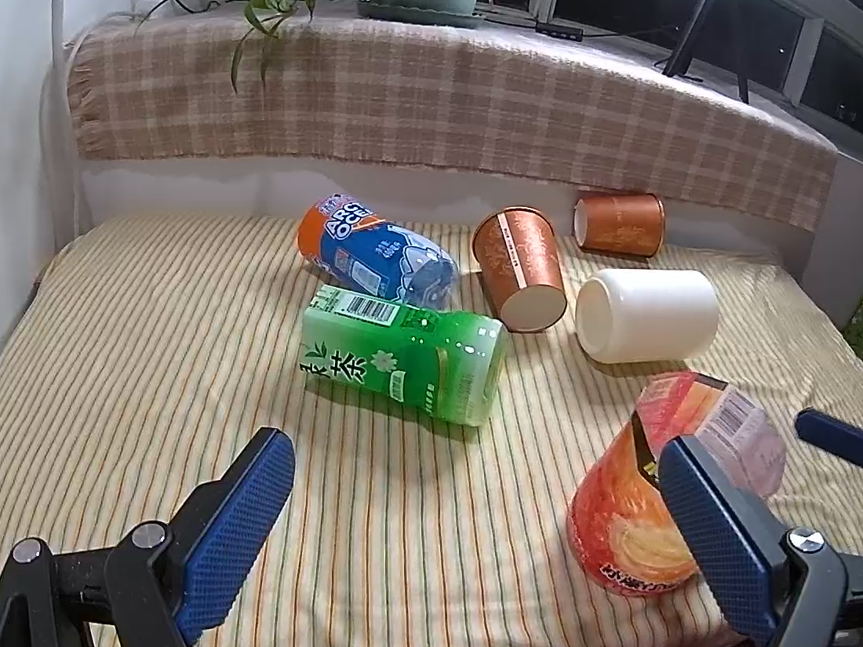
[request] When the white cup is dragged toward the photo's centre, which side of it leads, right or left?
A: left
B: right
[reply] A: left
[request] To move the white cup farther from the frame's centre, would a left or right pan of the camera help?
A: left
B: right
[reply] A: left
